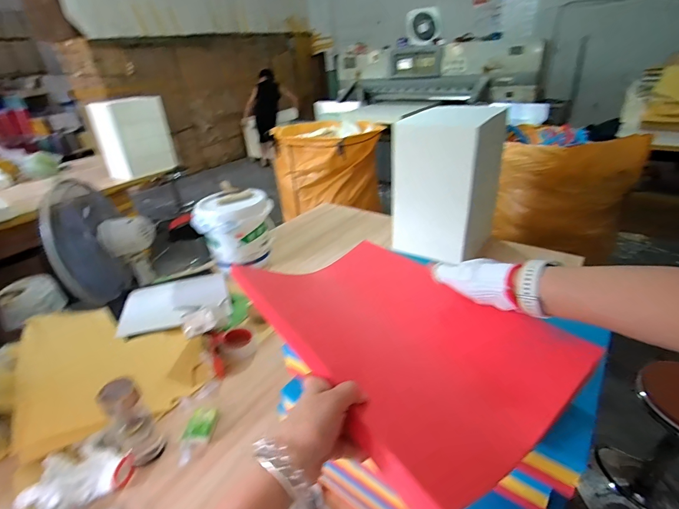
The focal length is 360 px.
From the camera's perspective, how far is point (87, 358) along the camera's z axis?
0.923 meters

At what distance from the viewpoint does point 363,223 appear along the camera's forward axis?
65.76 inches

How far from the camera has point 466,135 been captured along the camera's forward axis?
1011 mm

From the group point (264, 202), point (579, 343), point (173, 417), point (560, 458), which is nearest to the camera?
point (560, 458)

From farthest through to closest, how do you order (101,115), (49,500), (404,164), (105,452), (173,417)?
(101,115) > (404,164) > (173,417) > (105,452) > (49,500)

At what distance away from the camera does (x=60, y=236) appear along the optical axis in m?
1.093

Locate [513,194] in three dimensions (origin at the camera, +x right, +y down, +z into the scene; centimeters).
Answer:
(91.8, -31.7, 187.8)

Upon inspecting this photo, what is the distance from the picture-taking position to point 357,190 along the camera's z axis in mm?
2321

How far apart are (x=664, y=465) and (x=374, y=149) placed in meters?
2.274

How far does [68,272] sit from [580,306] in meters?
1.306

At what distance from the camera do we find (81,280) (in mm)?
1145

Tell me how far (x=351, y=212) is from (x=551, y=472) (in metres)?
1.401

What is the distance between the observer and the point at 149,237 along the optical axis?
51.01 inches

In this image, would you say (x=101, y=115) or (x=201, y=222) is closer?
(x=201, y=222)

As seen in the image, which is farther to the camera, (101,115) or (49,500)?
(101,115)

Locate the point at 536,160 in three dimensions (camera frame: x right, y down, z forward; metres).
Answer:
(0.946, -0.449, 1.712)

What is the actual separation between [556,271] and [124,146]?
2.618 meters

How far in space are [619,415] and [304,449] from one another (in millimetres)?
1565

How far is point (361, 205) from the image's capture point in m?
2.381

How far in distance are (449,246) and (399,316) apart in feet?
2.597

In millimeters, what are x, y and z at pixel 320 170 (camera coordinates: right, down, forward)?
(-118, -535, 2295)

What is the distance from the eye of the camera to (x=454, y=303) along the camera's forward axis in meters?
0.463
